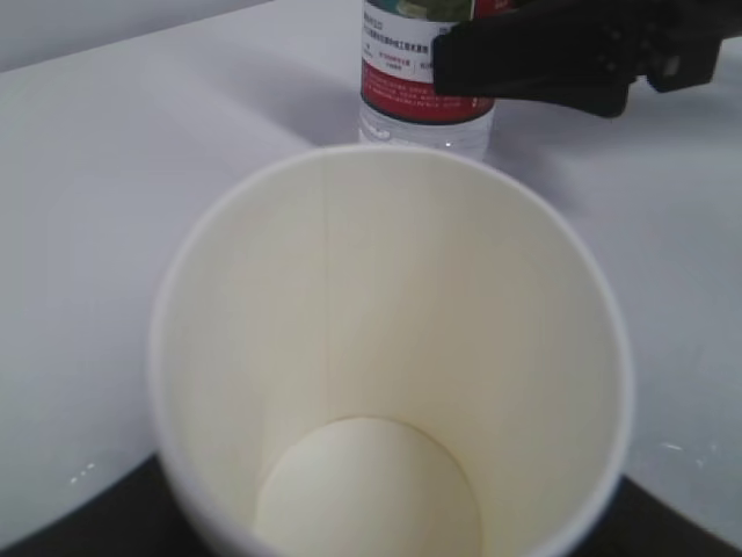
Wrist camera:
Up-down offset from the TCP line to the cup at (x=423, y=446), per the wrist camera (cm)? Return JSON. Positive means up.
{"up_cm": -3.4}
